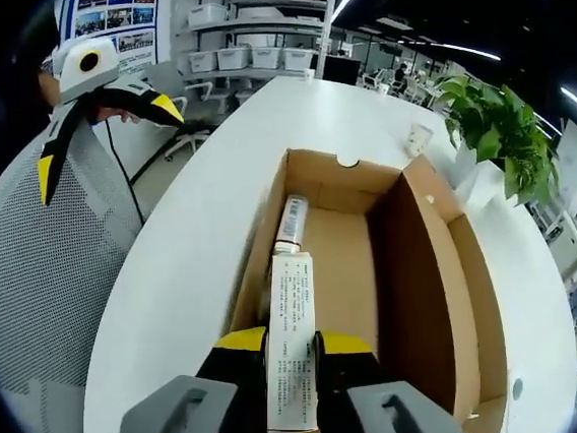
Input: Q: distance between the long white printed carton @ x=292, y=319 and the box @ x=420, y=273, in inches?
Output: 5.3 in
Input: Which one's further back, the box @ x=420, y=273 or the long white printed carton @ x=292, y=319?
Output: The box
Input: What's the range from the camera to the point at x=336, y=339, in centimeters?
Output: 9.0 cm
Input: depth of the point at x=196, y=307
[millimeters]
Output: 196 mm
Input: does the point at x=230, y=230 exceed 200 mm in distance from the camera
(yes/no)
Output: Yes
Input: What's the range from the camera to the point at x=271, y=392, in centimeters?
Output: 8.4 cm
